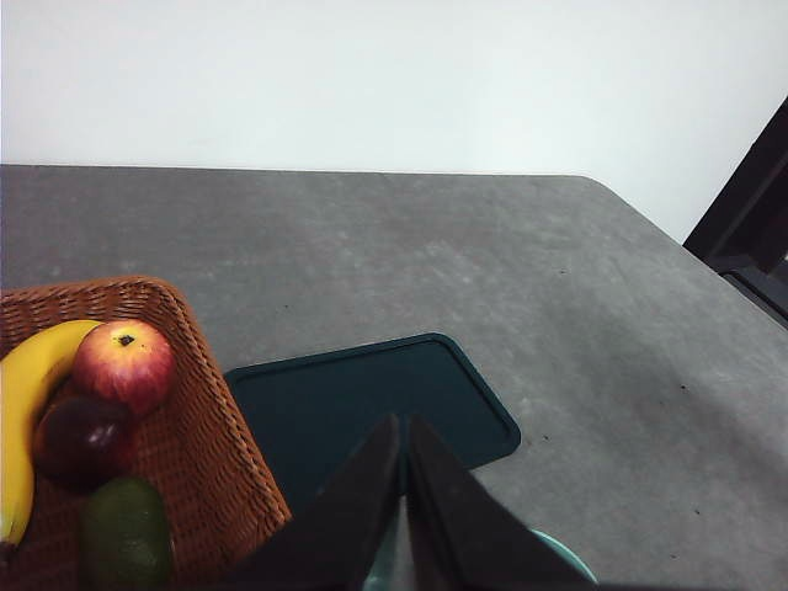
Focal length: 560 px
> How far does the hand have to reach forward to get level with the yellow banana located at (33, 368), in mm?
About 256 millimetres.
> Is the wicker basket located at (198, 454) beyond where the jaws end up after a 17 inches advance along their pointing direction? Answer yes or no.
No.
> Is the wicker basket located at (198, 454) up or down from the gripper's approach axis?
Down.
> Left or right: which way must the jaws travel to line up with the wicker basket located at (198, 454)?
Left.
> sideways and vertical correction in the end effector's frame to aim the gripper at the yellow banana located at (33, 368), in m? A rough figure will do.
Left 0.27 metres, then down 0.12 metres.
